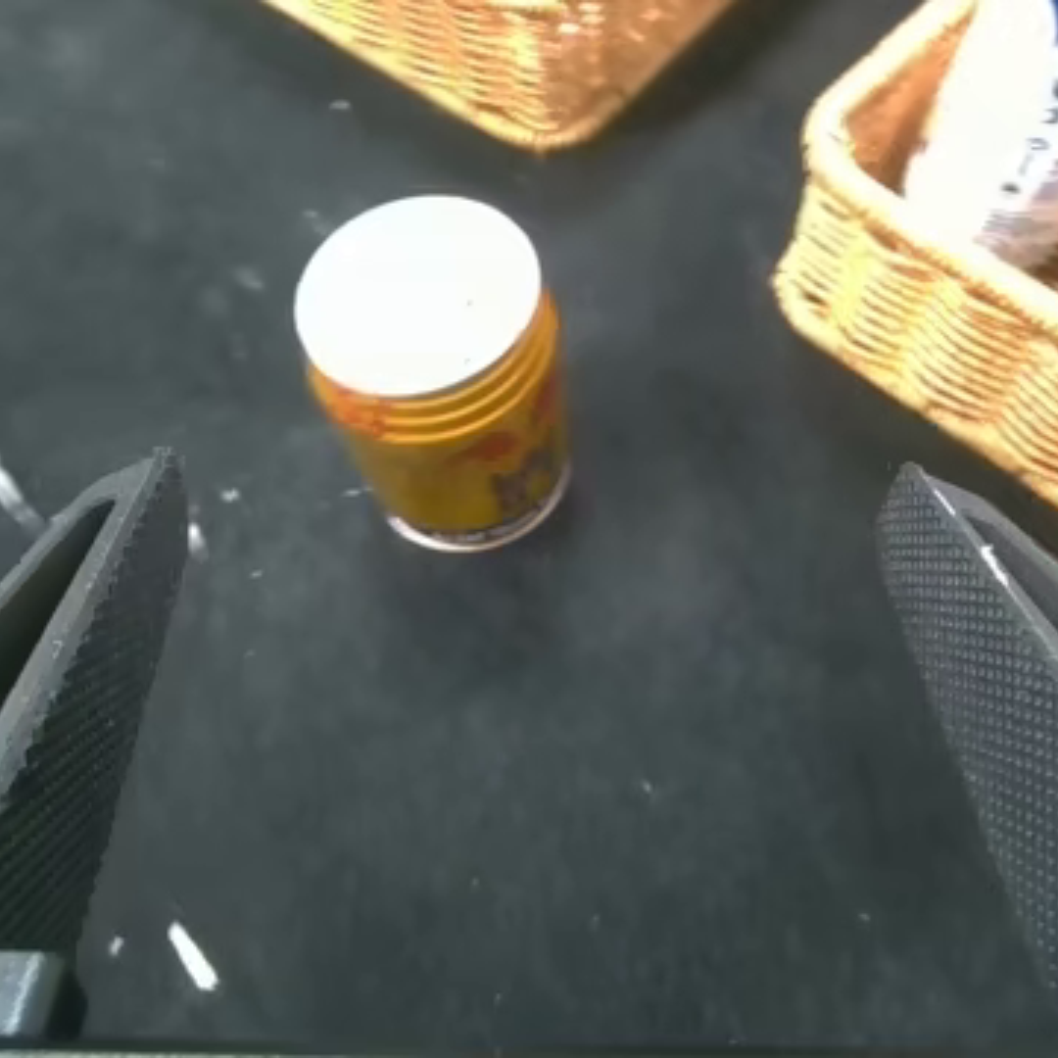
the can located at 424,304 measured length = 0.106 metres.
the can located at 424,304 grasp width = 0.062 metres.
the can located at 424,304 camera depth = 0.234 metres.
